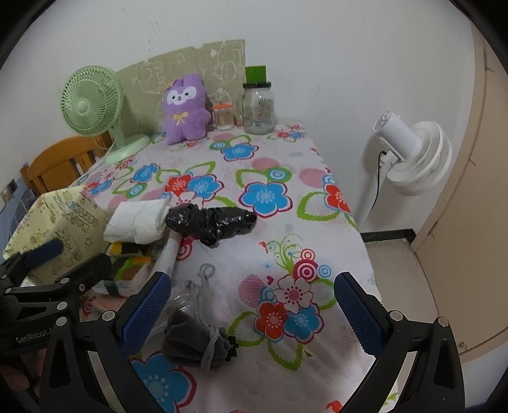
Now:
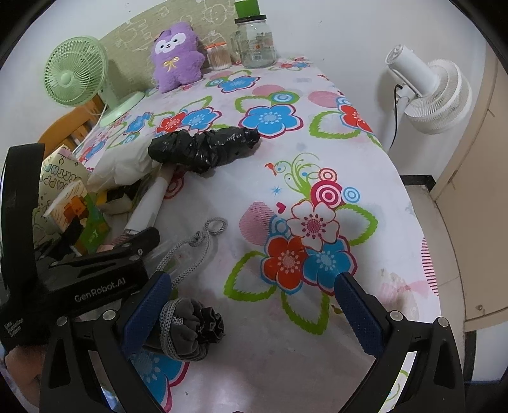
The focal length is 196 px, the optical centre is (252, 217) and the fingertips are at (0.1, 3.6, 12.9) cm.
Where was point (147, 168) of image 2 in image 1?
[162, 232]
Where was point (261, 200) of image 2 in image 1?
[255, 273]
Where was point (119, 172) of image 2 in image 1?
[139, 233]
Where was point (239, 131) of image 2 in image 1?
[241, 214]
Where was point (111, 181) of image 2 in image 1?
[130, 238]
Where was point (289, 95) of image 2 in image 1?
[283, 172]
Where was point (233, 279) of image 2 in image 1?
[232, 330]
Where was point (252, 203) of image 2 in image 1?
[248, 275]
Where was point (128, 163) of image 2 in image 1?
[147, 226]
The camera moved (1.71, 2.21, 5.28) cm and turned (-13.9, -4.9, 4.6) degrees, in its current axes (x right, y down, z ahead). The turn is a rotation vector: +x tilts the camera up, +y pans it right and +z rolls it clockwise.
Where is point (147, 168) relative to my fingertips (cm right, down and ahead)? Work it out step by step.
In image 1: (162, 232)
Lens distortion: too large to triangulate
Depth ≈ 17.2 cm
Right of the camera ≈ -10.5 cm
Down from the camera ≈ -4.9 cm
Offset = (right, down, depth) - fingertips = (-10.5, -4.9, 17.2) - (0.1, 3.6, 12.9) = (-10.6, -8.5, 4.3) cm
Between the fingers? no
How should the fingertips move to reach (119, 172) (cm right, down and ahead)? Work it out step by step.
In image 1: (139, 233)
Lens distortion: too large to triangulate
Depth ≈ 15.3 cm
Right of the camera ≈ -12.7 cm
Down from the camera ≈ -4.3 cm
Offset = (right, down, depth) - fingertips = (-12.7, -4.3, 15.3) - (0.1, 3.6, 12.9) = (-12.8, -7.9, 2.4) cm
Between the fingers? no
